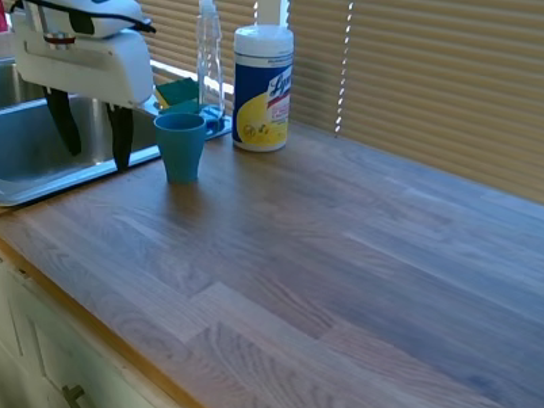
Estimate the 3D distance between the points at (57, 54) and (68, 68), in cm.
2.1
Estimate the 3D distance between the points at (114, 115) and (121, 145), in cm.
4.0
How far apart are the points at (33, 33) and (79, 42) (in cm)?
8.8
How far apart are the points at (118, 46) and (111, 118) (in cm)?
10.0
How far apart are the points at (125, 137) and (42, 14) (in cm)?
15.9
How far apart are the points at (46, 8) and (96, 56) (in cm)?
6.6
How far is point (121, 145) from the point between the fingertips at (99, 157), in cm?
6.4
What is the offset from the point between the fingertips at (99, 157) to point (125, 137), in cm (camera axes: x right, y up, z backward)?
4.3, 1.8, 5.1
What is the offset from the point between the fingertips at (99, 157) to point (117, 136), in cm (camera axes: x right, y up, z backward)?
3.5, 1.8, 6.0
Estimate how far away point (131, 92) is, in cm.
55.9
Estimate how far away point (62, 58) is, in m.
0.597
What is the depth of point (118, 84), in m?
0.566
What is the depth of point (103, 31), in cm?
52.1
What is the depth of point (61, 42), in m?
0.568
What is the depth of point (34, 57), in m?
0.625
